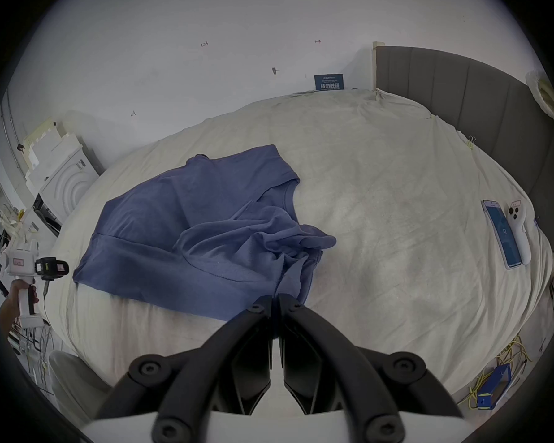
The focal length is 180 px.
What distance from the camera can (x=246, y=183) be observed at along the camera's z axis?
0.334 metres

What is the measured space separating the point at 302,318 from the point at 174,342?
21.8 cm

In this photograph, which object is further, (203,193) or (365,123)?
(365,123)

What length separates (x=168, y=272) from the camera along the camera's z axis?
0.718 feet

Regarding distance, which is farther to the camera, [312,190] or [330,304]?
[312,190]

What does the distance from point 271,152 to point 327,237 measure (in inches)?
10.17

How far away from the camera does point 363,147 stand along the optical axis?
0.347 metres

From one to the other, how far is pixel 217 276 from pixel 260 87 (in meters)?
1.045

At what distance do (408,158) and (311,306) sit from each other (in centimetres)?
35.7

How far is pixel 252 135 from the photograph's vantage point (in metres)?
0.492

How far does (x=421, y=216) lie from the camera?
21.7cm

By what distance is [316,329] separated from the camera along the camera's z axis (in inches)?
2.64

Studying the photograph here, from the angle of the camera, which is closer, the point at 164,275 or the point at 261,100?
the point at 164,275

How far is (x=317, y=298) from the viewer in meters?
0.190

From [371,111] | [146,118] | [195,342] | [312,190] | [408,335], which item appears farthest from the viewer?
[146,118]

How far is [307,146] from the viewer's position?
1.274ft

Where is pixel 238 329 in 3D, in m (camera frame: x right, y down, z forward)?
(-0.017, 0.049, 0.069)

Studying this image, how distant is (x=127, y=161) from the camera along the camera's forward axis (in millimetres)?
813

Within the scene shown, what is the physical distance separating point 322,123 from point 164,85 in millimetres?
1010

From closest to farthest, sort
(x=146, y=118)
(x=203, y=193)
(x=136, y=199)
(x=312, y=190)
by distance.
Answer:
(x=312, y=190), (x=203, y=193), (x=136, y=199), (x=146, y=118)

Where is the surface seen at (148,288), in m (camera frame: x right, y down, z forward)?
(-0.197, 0.103, 0.211)

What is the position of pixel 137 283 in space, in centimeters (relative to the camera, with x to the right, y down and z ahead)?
(-22.3, 10.0, 21.3)

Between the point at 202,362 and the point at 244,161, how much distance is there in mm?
385
